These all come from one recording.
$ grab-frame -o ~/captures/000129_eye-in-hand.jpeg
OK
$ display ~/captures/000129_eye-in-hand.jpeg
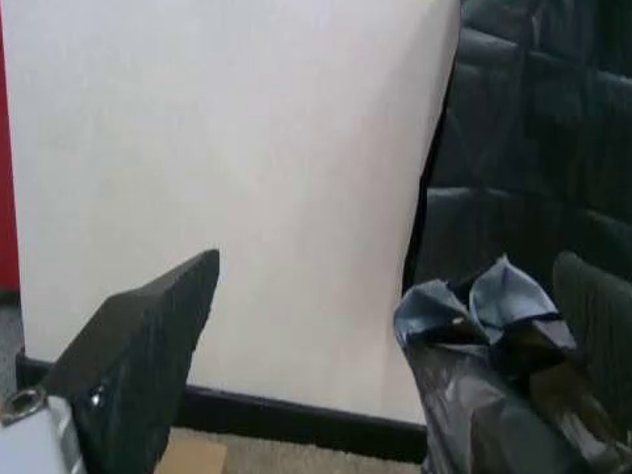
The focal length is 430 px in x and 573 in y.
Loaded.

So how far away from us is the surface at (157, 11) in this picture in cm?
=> about 46.6 cm
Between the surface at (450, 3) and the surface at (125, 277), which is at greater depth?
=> the surface at (125, 277)
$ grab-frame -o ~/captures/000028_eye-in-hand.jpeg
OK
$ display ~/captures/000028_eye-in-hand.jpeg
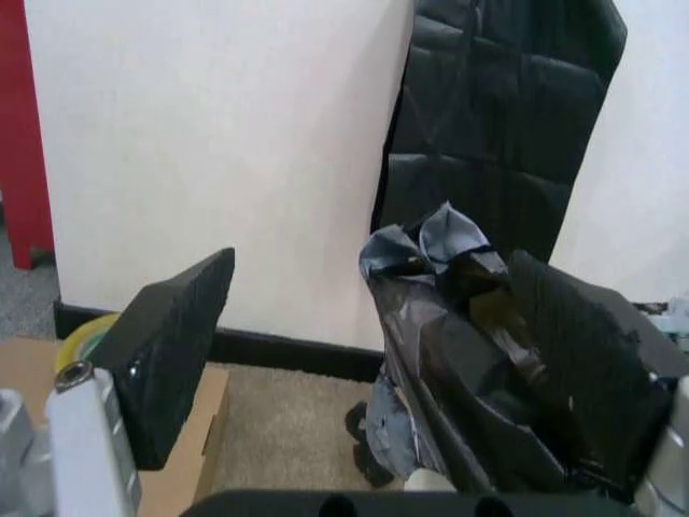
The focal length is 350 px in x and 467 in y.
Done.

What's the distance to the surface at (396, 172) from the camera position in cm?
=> about 45.6 cm
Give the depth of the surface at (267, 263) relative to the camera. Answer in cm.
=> about 55.2 cm
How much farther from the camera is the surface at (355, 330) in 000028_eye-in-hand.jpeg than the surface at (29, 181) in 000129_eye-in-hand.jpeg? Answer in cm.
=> 9.1 cm
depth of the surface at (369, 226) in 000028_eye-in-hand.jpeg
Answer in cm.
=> about 54.3 cm
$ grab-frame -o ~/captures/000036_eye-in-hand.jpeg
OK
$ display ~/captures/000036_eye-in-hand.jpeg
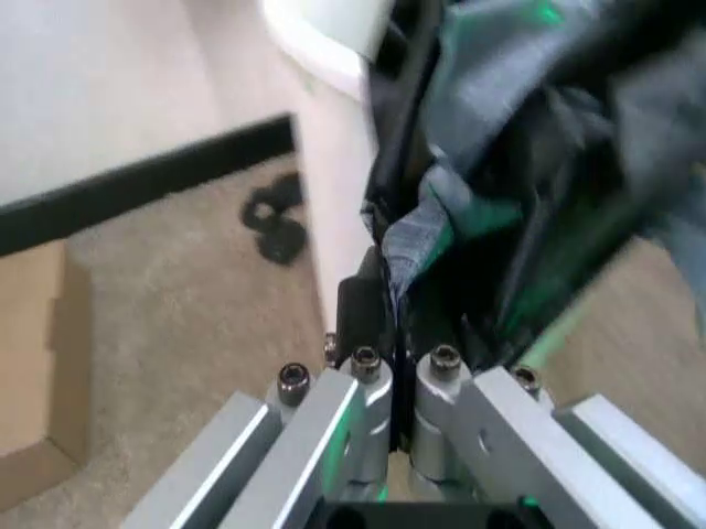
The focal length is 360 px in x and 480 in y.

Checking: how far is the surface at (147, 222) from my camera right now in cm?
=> about 47.7 cm
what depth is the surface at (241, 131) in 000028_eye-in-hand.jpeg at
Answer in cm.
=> about 48.2 cm
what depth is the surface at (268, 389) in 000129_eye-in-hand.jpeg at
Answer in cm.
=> about 59.0 cm
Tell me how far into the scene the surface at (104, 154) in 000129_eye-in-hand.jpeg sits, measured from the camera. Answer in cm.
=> about 50.7 cm
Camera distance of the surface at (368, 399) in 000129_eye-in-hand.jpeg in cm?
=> about 59.3 cm
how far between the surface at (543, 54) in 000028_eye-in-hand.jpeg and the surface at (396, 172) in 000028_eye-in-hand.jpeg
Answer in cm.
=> about 21.8 cm
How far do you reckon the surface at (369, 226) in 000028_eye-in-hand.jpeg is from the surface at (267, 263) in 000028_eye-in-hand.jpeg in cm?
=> about 16.6 cm
